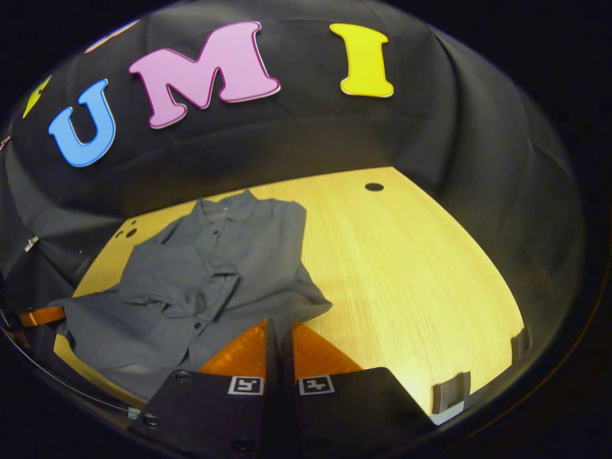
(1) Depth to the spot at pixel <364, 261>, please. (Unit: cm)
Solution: 34.2
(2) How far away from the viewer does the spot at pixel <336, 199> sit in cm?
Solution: 52.1
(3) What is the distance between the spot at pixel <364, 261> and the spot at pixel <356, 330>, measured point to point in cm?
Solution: 14.0
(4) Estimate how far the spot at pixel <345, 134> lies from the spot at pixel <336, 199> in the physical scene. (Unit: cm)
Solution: 22.7
